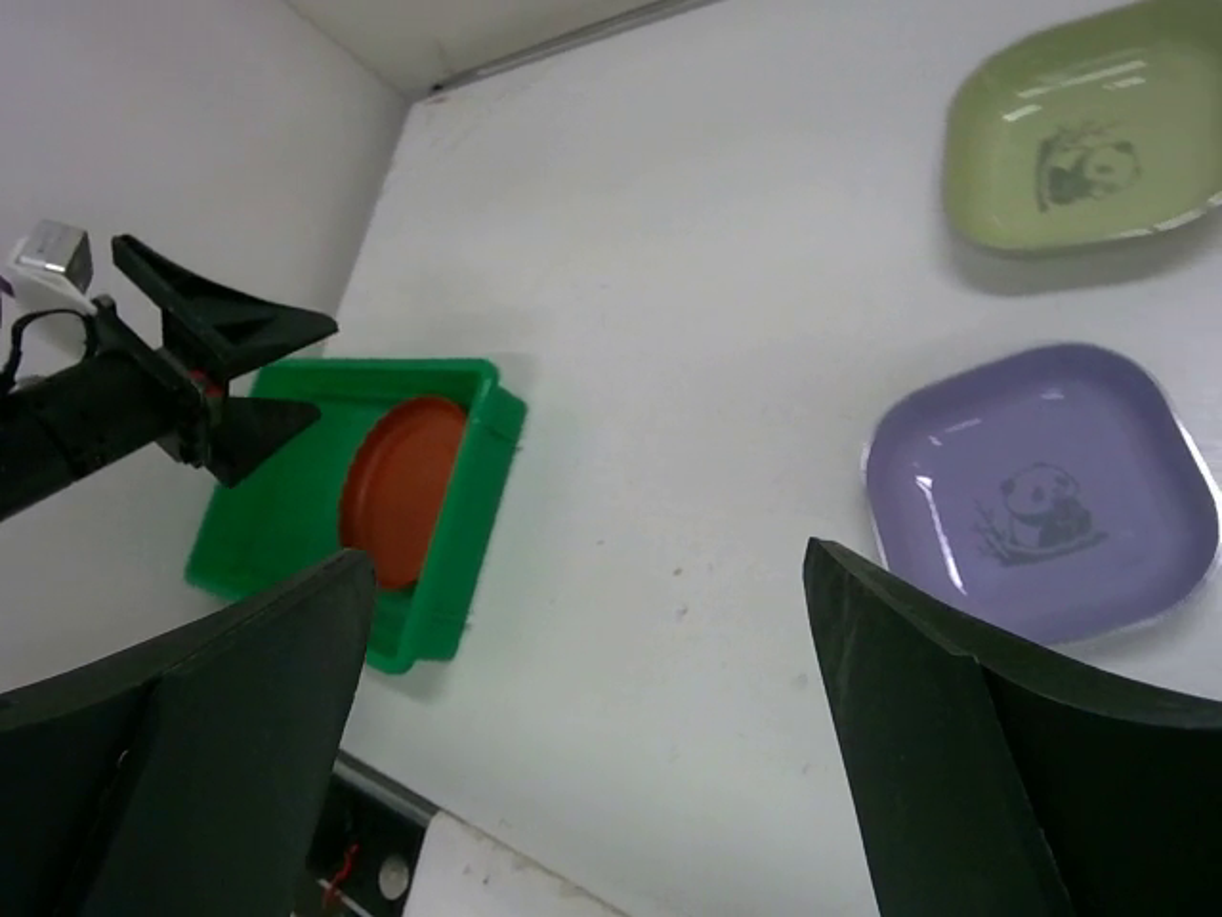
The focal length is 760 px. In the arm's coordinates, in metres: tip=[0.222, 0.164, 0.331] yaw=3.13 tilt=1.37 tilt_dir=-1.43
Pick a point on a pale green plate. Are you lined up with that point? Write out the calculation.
Pale green plate: pixel (1083, 134)
Spot straight below the gripper: (957, 716)
Offset right in the image: about 0.131 m
Offset up in the image: about 0.306 m
Image right, in the arm's axes = (cos(yaw), sin(yaw)) = (cos(3.13), sin(3.13)) = (-1.000, 0.012)
Image up, in the arm's axes = (-sin(yaw), cos(yaw)) = (-0.012, -1.000)
Move = offset right * image right + offset up * image up = 0.131 * (-1.000, 0.012) + 0.306 * (-0.012, -1.000) = (-0.135, -0.304) m
Target = tip + move = (0.222, 0.164) + (-0.135, -0.304) = (0.087, -0.140) m
Length of the move = sqrt((-0.135)^2 + (-0.304)^2) = 0.333 m
Lined up (within 0.02 m)? 0.333 >= 0.02, so no
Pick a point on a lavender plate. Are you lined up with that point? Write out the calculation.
Lavender plate: pixel (1041, 488)
Spot straight below the gripper: (957, 716)
Offset right in the image: about 0.062 m
Offset up in the image: about 0.107 m
Image right, in the arm's axes = (cos(yaw), sin(yaw)) = (cos(3.13), sin(3.13)) = (-1.000, 0.012)
Image up, in the arm's axes = (-sin(yaw), cos(yaw)) = (-0.012, -1.000)
Move = offset right * image right + offset up * image up = 0.062 * (-1.000, 0.012) + 0.107 * (-0.012, -1.000) = (-0.063, -0.106) m
Target = tip + move = (0.222, 0.164) + (-0.063, -0.106) = (0.159, 0.058) m
Length of the move = sqrt((-0.063)^2 + (-0.106)^2) = 0.123 m
Lined up (within 0.02 m)? 0.123 >= 0.02, so no
